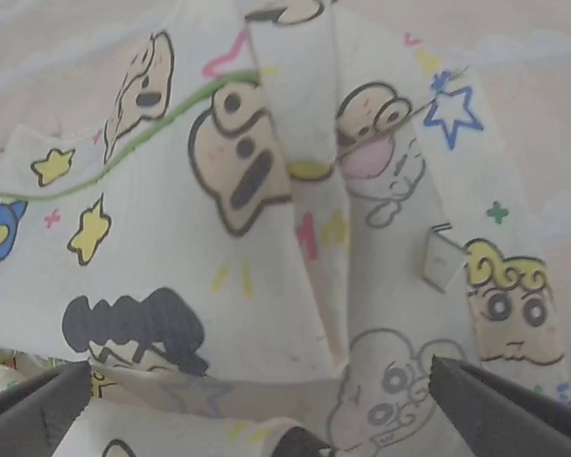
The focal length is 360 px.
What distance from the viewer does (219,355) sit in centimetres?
8.8

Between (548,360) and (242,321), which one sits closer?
(242,321)

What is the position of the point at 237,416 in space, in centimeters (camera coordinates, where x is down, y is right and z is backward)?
(6.8, -1.6, -12.3)

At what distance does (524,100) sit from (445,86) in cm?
4.1

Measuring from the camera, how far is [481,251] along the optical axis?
0.396 feet

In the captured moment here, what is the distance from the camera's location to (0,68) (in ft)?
0.610

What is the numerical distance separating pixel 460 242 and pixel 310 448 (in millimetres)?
83

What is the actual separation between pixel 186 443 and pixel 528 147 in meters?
0.158

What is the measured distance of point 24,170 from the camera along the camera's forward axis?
139 mm

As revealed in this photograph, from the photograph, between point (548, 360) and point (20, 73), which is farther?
point (20, 73)

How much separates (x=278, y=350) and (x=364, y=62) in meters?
0.101

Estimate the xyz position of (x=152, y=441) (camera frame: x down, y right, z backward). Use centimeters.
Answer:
(5.7, -3.4, -8.5)

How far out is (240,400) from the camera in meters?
0.124

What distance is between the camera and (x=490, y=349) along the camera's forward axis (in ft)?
0.367

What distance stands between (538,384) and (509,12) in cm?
16.4

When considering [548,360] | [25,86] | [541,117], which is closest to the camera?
[548,360]

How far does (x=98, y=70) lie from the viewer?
0.168 meters

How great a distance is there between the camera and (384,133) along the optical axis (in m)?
0.135

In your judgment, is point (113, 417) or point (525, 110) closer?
point (113, 417)

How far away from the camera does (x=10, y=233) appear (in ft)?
0.399

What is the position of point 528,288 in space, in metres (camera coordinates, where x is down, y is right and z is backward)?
(0.022, 0.084, -0.114)

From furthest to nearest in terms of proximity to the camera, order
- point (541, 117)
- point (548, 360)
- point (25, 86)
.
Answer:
point (25, 86) > point (541, 117) > point (548, 360)
